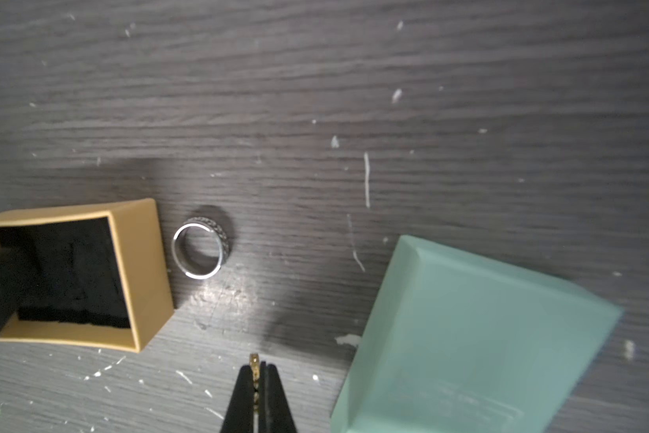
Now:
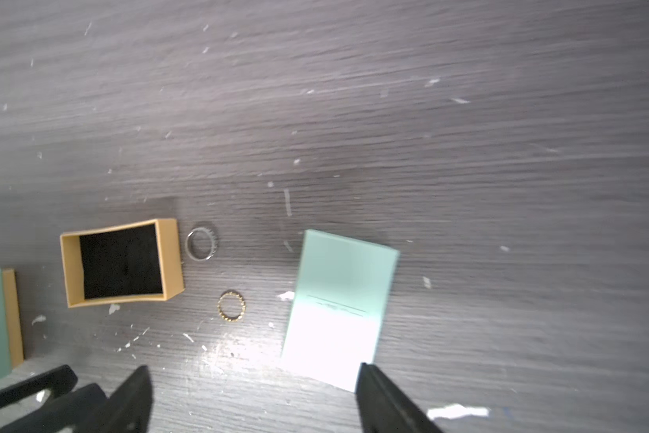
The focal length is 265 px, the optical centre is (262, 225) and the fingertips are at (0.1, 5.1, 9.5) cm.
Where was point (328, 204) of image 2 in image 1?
[454, 189]
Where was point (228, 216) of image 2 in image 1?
[250, 198]
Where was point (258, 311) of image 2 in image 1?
[295, 356]
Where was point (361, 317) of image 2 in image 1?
[506, 421]
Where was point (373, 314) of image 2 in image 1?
[533, 418]
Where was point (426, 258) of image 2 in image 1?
[640, 308]
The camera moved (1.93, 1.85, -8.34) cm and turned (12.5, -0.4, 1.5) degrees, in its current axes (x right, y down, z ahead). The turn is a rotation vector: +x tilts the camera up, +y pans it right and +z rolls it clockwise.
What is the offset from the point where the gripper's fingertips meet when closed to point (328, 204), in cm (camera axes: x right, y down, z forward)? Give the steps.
In image 1: (454, 189)
Lens distortion: small
With the camera's turn undone = (454, 189) rotated by (-12.5, 0.4, -1.5) degrees = (455, 242)
Disparity in x = 455 - 328 = 127 px
Pixels from centre = 455 - 262 = 193 px
Depth = (focal length · move right - pixels from centre · move ahead) / disparity = (265 · 1.93 - 193 · (-8.34)) / 127 = (511.45 - (-1609.62)) / 127 = 2121.07 / 127 = 16.7 cm
Right of the camera = (x - centre x) · depth / focal length = (328 - 262) · 16.7 / 265 = 4.2 cm
Down from the camera = (y - centre y) · depth / focal length = (204 - 225) · 16.7 / 265 = -1.3 cm
Offset = (right, down, depth) - fingertips = (4.2, -1.3, 16.7) - (0.1, 5.1, 9.5) = (4.1, -6.4, 7.2) cm
Would the fingertips close on that exact spot? no
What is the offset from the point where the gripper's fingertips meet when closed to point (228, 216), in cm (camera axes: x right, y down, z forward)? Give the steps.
In image 1: (250, 198)
Lens distortion: small
With the camera's turn undone = (250, 198) rotated by (-12.5, 0.4, -1.5) degrees = (252, 256)
Disparity in y = 256 - 216 = 40 px
Pixels from centre = 256 - 225 = 31 px
Depth = (focal length · move down - pixels from centre · move ahead) / disparity = (265 · 1.85 - 31 · (-8.34)) / 40 = (490.25 - (-258.54)) / 40 = 748.79 / 40 = 18.7 cm
Right of the camera = (x - centre x) · depth / focal length = (228 - 262) · 18.7 / 265 = -2.4 cm
Down from the camera = (y - centre y) · depth / focal length = (216 - 225) · 18.7 / 265 = -0.6 cm
Offset = (right, down, depth) - fingertips = (-2.4, -0.6, 18.7) - (0.1, 5.1, 9.5) = (-2.5, -5.7, 9.2) cm
Would the fingertips close on that exact spot? no
